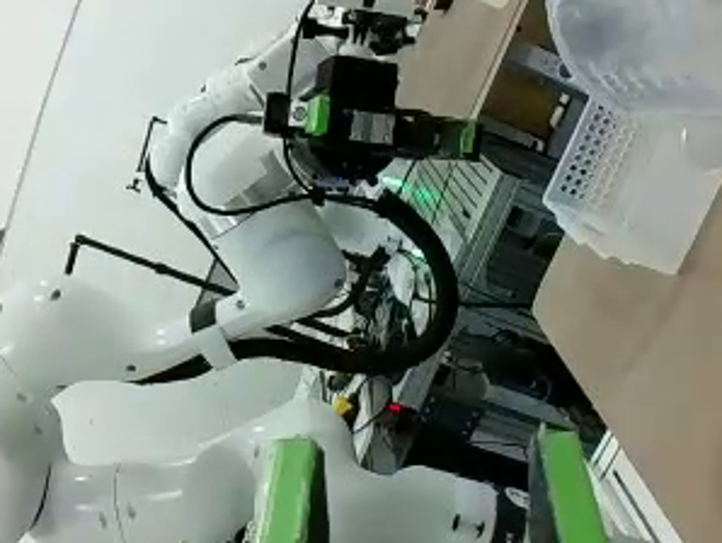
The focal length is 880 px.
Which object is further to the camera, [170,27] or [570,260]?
[170,27]

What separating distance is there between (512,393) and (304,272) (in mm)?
1716

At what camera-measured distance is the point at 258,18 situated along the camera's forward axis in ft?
14.555

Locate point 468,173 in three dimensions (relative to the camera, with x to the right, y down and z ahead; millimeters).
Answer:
(264, -241, 2136)

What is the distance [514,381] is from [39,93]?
3137 mm

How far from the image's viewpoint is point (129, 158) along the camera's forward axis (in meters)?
4.582

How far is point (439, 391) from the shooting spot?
1.999 meters

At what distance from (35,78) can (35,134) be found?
301 millimetres

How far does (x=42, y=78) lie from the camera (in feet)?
14.264

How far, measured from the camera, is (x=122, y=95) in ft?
14.662

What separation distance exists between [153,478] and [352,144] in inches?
17.59

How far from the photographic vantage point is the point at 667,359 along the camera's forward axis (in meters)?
0.711

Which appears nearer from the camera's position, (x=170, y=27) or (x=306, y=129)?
(x=306, y=129)

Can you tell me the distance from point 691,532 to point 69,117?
4.394 meters

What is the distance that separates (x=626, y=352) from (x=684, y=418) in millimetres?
136

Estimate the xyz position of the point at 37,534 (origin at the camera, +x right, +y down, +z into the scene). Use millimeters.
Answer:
(-328, 265, 823)

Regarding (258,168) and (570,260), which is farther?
(570,260)

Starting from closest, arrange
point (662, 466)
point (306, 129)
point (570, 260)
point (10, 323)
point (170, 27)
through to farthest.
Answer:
1. point (306, 129)
2. point (662, 466)
3. point (10, 323)
4. point (570, 260)
5. point (170, 27)

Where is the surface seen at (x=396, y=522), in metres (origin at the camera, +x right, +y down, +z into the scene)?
(0.033, 0.245, 0.837)

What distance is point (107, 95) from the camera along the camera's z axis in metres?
4.458

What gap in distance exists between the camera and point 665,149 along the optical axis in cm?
70.9

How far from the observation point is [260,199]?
72.6 cm

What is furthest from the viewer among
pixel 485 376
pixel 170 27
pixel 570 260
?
pixel 170 27
